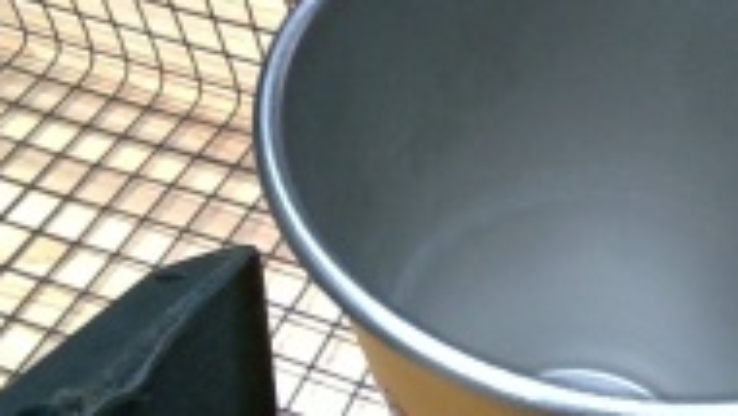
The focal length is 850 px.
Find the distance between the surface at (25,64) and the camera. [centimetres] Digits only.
30.0
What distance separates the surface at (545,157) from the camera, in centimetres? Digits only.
14.3
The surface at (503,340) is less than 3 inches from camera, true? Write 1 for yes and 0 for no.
0
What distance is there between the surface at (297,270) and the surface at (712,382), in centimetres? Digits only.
11.4
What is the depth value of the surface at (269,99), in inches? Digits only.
3.7
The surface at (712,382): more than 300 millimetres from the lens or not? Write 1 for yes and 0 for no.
0
